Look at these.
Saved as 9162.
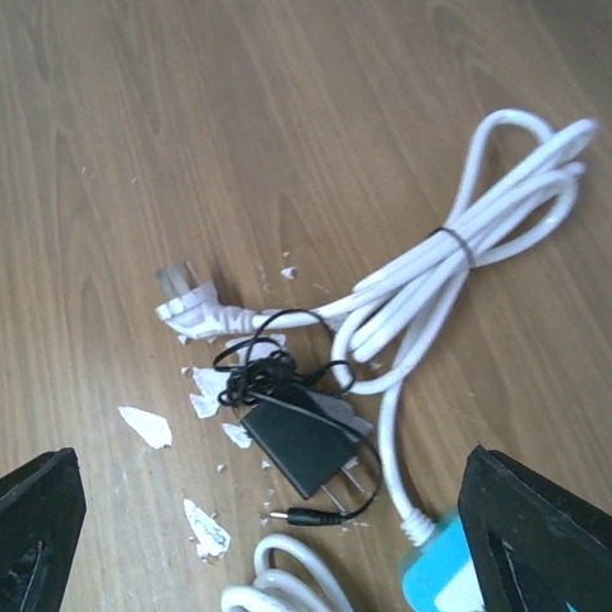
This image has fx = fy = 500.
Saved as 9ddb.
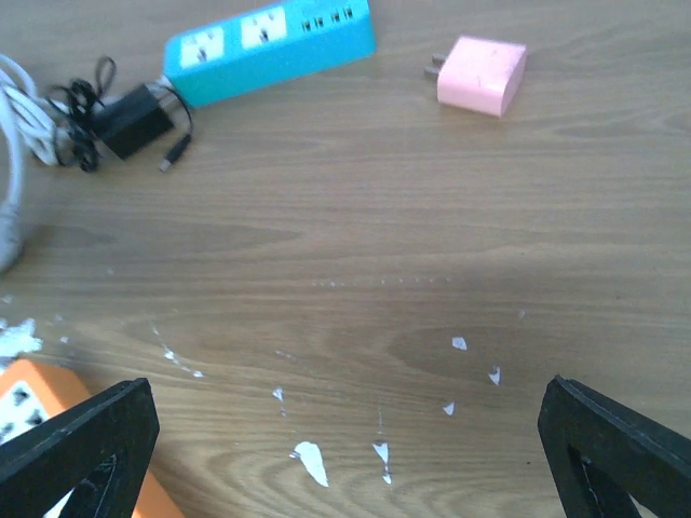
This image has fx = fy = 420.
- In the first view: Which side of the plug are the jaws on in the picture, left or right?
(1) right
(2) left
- 1
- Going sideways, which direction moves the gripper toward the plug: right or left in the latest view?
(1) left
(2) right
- 2
